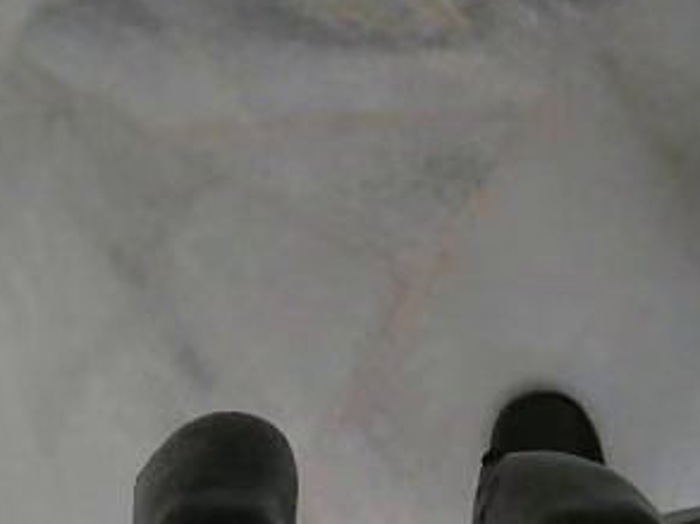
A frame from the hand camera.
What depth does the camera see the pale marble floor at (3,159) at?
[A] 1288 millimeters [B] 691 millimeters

B

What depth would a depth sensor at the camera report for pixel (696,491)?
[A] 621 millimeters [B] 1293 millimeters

A

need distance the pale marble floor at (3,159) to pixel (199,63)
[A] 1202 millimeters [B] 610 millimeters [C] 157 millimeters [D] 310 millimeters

C

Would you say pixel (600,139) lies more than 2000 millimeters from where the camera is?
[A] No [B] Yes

A

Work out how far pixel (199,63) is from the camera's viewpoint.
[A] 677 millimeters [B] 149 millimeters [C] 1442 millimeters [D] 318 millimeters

A

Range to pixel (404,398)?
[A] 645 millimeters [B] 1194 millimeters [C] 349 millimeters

A

